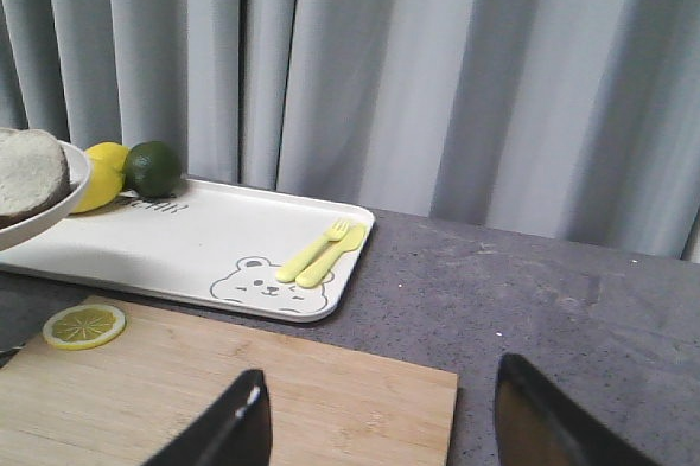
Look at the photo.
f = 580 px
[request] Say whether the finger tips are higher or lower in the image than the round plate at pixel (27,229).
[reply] lower
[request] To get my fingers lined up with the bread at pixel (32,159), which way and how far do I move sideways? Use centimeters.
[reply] 25.7 to the left
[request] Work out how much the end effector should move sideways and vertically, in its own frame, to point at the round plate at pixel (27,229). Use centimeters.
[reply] 23.9 to the left; 5.8 down
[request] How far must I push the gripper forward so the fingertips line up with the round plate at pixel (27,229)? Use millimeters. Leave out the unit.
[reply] 276
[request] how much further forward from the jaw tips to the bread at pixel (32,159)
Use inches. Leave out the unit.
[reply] 12.9
